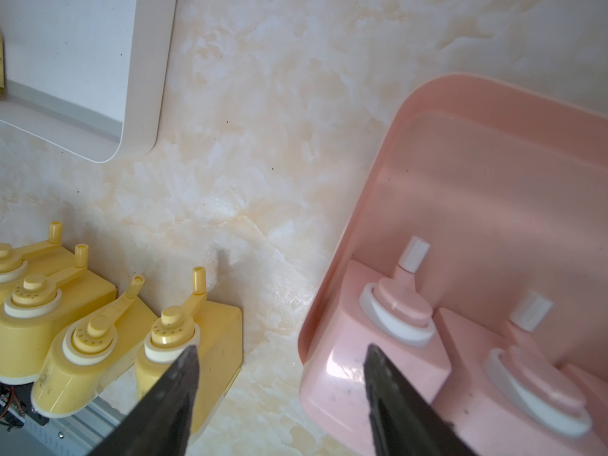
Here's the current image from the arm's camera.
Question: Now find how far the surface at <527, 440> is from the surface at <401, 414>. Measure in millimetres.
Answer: 78

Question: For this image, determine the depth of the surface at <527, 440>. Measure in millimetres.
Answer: 112

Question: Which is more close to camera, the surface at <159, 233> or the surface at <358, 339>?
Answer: surface at <358, 339>

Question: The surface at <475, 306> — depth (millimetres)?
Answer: 181

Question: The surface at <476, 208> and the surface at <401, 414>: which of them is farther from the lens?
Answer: surface at <476, 208>

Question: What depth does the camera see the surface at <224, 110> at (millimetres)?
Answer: 194

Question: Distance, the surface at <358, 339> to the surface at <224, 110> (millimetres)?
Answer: 177

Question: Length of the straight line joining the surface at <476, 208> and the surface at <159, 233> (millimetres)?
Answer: 253

